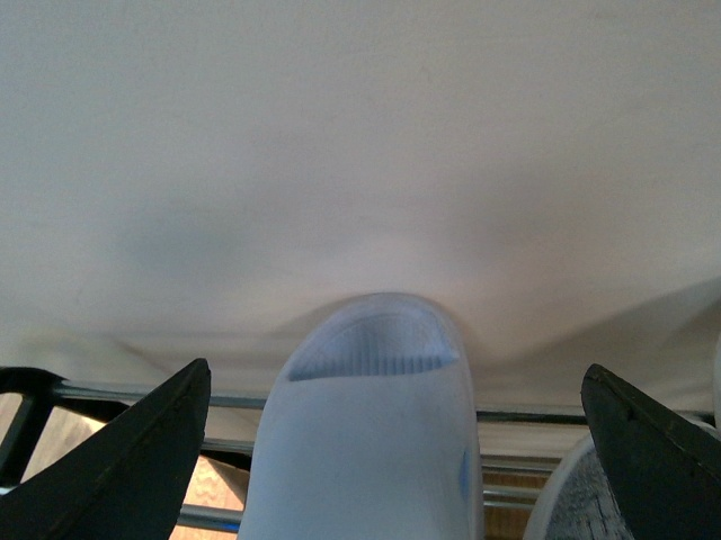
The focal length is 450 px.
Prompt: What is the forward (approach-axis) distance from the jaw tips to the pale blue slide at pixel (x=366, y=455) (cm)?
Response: Around 2.6 centimeters to go.

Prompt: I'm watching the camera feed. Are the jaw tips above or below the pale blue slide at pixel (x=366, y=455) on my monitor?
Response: The jaw tips appear above the pale blue slide at pixel (x=366, y=455) in the 2D image.

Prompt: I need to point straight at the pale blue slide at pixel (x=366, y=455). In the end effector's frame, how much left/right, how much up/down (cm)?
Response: Move 0.6 centimeters left and 6.0 centimeters down.

